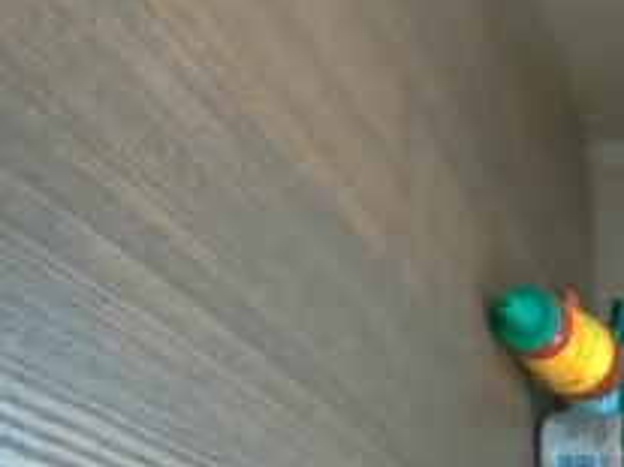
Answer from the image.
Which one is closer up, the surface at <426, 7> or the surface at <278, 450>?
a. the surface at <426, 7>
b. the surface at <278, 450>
b
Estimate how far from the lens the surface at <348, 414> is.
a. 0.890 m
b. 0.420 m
b
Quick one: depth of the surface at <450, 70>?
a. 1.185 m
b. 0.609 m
b
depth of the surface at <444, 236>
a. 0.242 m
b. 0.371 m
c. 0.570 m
c
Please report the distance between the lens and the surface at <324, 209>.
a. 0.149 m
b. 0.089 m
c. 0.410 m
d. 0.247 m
c
